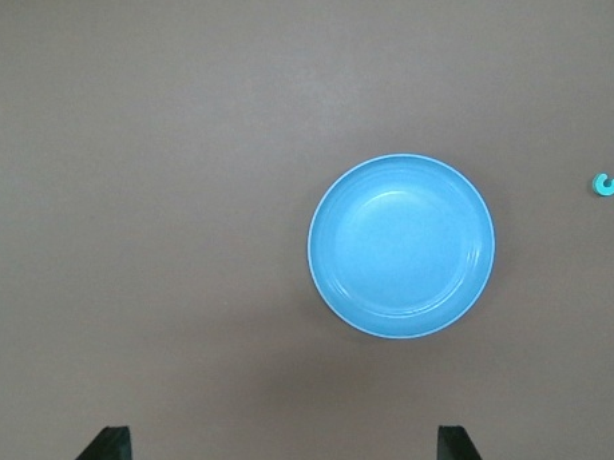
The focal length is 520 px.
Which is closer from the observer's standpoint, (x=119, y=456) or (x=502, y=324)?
(x=119, y=456)

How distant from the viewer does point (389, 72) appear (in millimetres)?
553

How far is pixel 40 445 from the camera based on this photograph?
603 millimetres

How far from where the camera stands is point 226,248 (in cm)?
57.5

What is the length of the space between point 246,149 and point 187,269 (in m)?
0.148

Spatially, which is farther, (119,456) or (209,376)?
(209,376)

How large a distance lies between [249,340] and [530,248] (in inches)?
12.95

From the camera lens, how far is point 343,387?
58.5 centimetres

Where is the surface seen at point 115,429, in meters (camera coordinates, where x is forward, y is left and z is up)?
(0.145, 0.054, -0.056)

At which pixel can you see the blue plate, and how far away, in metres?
(401,246), 0.564 metres

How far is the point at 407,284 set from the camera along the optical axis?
1.857ft

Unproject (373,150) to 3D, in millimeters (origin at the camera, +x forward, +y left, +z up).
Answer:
(561, -72, 86)

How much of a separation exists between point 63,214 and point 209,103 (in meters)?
0.204

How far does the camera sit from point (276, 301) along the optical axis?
57.9cm

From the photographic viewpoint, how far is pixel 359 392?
58.5 cm

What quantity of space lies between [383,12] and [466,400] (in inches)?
17.20

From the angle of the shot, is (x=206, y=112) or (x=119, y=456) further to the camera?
(x=206, y=112)

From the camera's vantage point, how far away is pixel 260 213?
57.1 centimetres
